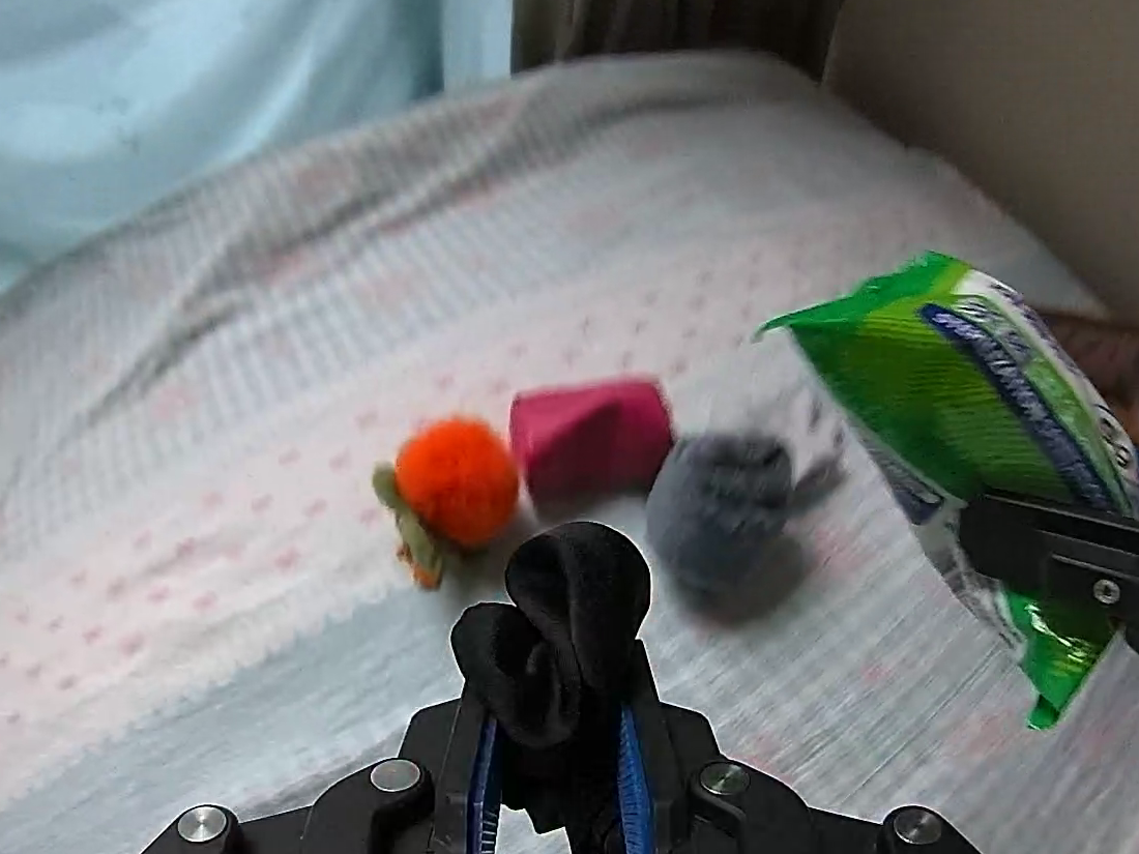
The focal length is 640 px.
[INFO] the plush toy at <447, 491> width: 8 centimeters
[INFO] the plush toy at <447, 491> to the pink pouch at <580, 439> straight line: 9 centimeters
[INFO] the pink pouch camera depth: 38 centimeters
